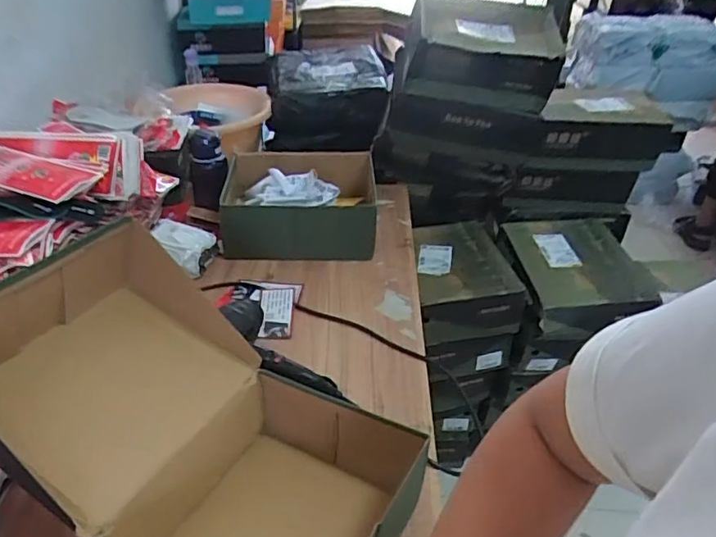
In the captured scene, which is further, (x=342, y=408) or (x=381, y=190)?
(x=381, y=190)

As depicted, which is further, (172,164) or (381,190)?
(381,190)

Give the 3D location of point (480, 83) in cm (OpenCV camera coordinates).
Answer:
(25.6, -39.7, 134.7)

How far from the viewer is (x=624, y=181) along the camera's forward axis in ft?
5.504

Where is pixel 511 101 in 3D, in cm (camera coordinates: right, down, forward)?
(32.8, -36.2, 137.1)

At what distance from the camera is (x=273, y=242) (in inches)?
49.58

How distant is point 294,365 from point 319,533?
0.294 metres

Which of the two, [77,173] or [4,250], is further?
[77,173]

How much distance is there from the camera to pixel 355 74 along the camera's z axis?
6.069 ft

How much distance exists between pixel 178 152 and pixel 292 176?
1.165 ft

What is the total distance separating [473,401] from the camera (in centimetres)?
153.8

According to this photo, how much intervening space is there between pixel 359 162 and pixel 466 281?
0.381 metres

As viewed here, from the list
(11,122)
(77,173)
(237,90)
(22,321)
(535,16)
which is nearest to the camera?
(22,321)

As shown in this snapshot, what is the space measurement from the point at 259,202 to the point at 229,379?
0.526m

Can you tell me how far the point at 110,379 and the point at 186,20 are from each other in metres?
1.902

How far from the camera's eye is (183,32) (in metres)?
2.223

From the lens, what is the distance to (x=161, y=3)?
2196mm

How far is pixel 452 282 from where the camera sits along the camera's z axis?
1.368 meters

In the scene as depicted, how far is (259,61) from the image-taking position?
2.404 metres

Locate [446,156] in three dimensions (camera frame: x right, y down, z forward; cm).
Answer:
(20.8, -27.2, 149.9)

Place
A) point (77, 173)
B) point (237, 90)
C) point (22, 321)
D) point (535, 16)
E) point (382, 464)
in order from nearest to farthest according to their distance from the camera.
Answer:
1. point (22, 321)
2. point (382, 464)
3. point (77, 173)
4. point (535, 16)
5. point (237, 90)

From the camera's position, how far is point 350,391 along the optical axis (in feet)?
2.977

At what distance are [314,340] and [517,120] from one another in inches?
31.12
